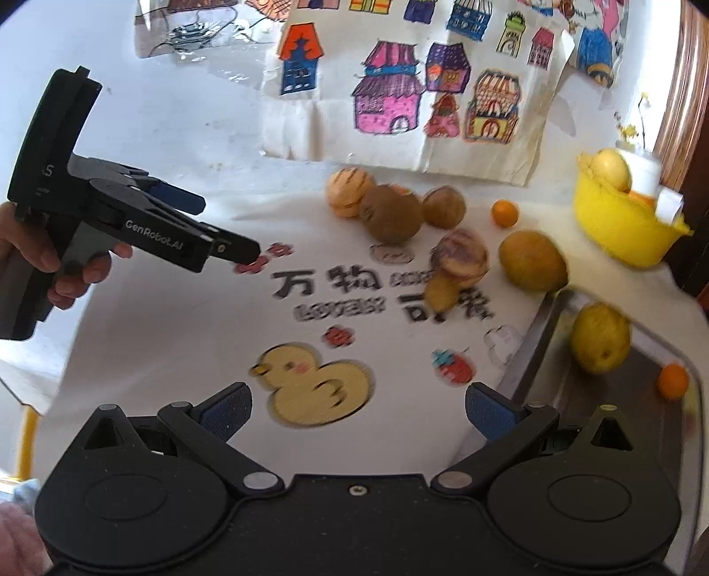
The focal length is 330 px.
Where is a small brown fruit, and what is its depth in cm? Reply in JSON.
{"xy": [392, 216], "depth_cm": 27.9}
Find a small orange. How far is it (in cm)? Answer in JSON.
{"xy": [505, 212], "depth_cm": 35.3}
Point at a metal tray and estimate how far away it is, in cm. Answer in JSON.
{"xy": [543, 372], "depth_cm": 20.9}
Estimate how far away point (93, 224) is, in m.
0.127
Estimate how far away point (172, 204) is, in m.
0.251
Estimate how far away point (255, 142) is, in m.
0.316
